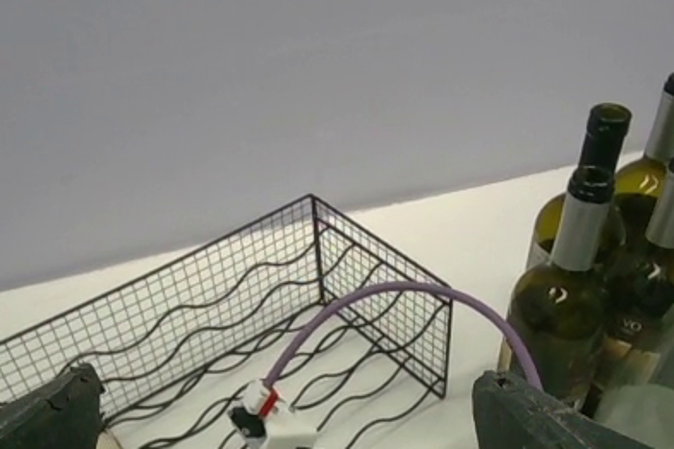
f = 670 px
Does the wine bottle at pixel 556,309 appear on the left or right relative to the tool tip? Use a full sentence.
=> To bring the tool in line with the wine bottle at pixel 556,309, nudge it right.
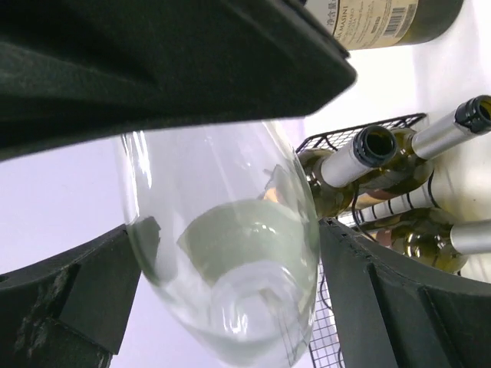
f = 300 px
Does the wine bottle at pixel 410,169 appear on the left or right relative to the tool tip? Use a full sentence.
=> To bring the tool in line with the wine bottle at pixel 410,169, nudge it right.
